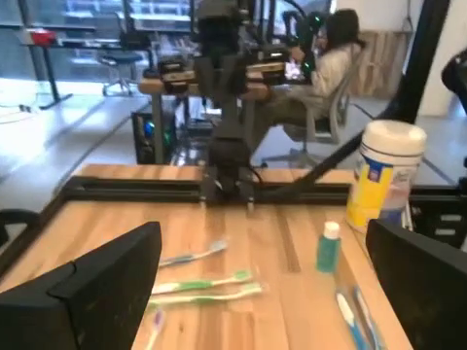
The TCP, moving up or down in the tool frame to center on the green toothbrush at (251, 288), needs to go 27.7 centimeters down.
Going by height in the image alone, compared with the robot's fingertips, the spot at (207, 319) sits lower.
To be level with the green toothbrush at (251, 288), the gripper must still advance 31.1 centimeters.
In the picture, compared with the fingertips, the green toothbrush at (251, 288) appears lower.
